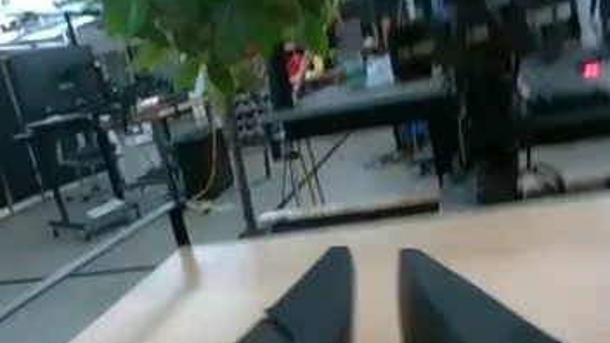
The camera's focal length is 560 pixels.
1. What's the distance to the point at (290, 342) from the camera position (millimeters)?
68
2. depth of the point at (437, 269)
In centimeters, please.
9.2
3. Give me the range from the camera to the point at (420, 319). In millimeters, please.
86
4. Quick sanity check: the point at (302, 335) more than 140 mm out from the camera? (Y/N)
N
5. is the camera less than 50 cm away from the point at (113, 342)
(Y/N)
Y
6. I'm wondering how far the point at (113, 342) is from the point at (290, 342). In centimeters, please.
26.7
